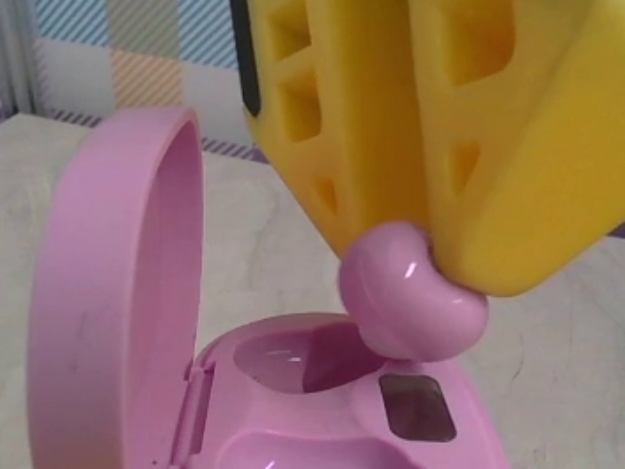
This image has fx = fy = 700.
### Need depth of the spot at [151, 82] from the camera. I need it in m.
I'd say 0.820 metres.

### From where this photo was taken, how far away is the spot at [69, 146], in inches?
Depth: 30.1 inches.

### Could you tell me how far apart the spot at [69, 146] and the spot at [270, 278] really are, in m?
Roughly 0.317 metres in a straight line.

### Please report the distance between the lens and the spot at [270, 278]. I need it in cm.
About 58.6 centimetres from the camera.

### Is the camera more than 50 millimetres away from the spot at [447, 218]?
Yes.

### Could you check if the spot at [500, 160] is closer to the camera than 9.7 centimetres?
Yes.

